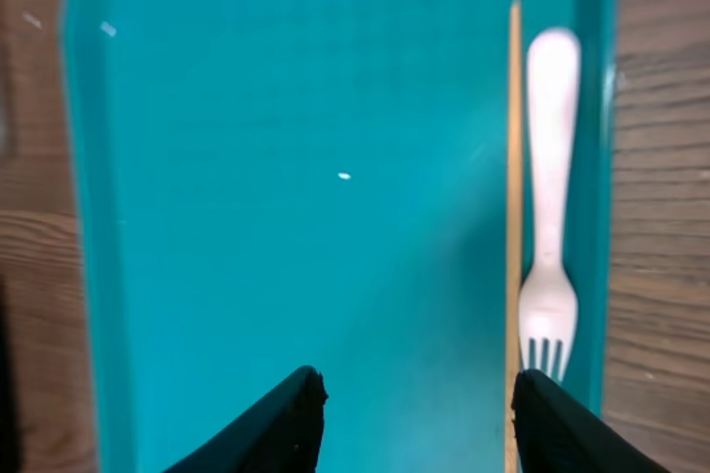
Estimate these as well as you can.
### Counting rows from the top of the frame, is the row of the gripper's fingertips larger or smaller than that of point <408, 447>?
smaller

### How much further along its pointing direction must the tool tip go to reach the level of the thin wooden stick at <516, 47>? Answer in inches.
5.6

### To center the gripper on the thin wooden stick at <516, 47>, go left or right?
right

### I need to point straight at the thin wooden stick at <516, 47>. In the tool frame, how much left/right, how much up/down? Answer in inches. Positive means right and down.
1.8, -2.7

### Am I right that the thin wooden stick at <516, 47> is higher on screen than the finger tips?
yes

